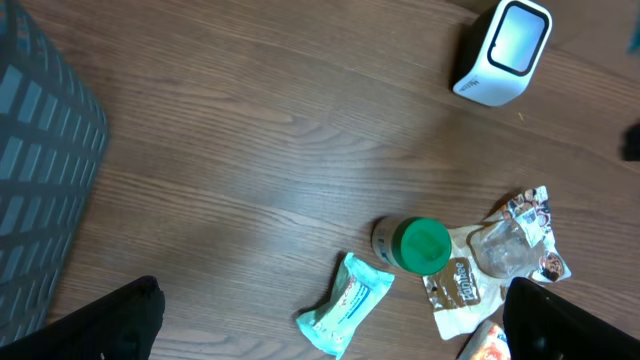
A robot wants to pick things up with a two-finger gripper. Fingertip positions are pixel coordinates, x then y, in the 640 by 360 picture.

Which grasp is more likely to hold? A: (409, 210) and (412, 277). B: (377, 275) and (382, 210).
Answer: A

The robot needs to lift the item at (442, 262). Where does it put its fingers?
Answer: [[406, 279], [418, 209]]

